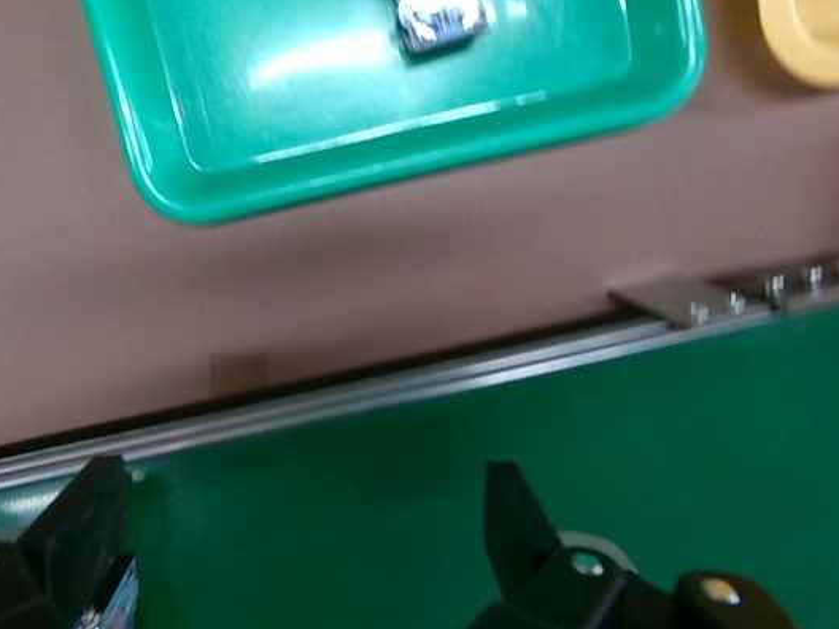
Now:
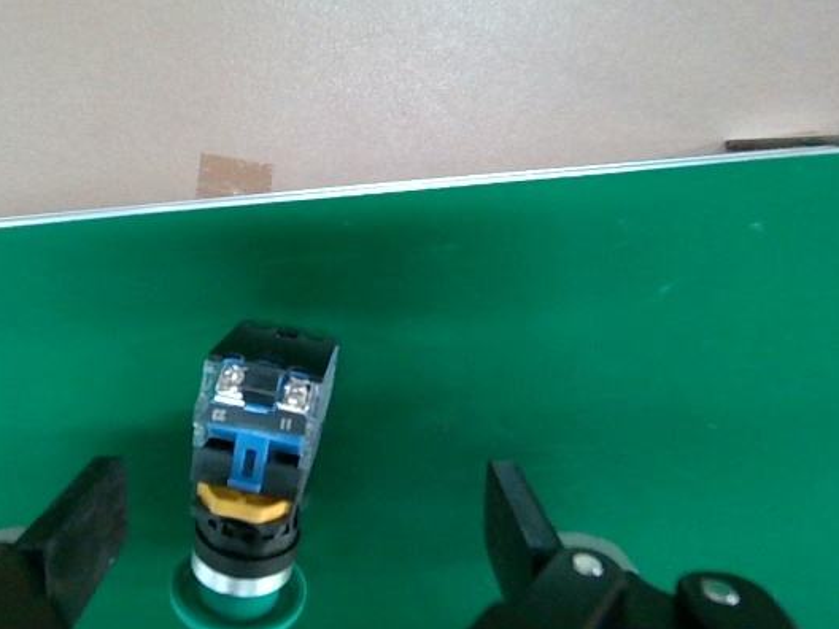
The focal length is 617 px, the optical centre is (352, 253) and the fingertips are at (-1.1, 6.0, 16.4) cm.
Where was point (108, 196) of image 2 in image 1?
[138, 395]
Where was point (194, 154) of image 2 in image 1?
[204, 354]
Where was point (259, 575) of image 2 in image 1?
out of view
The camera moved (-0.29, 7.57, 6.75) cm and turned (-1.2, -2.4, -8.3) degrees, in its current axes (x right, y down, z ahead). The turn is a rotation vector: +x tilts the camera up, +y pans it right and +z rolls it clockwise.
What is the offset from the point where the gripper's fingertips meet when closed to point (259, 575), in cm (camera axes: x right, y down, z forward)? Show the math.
Match in image 1: out of view, so can't triangulate
Depth: about 14.6 cm
Right of the camera = (x - centre x) * depth / focal length = (259 - 352) * 14.6 / 617 = -2.2 cm
Down from the camera = (y - centre y) * depth / focal length = (575 - 253) * 14.6 / 617 = 7.6 cm
Offset = (right, down, depth) - fingertips = (-2.2, 7.6, 14.6) - (-1.1, 6.0, 16.4) = (-1.1, 1.6, -1.8) cm
Between the fingers? maybe
